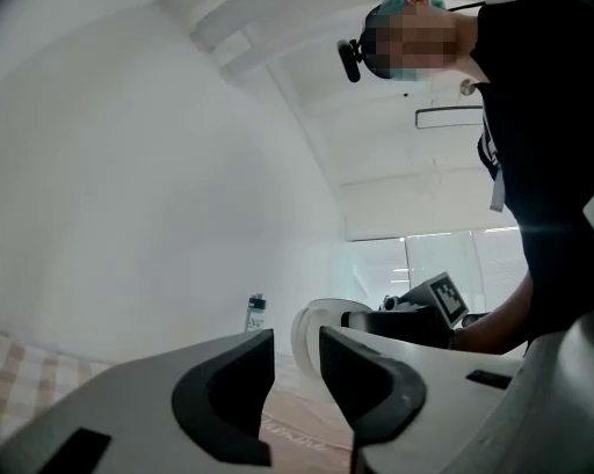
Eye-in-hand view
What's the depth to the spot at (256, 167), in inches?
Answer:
About 33.1 in
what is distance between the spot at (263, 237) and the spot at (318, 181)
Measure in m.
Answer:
About 1.163 m
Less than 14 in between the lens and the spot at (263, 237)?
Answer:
No
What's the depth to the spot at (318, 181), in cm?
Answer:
About 176.9 cm
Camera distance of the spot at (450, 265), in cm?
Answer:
About 224.1 cm
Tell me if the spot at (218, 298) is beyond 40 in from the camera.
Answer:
No
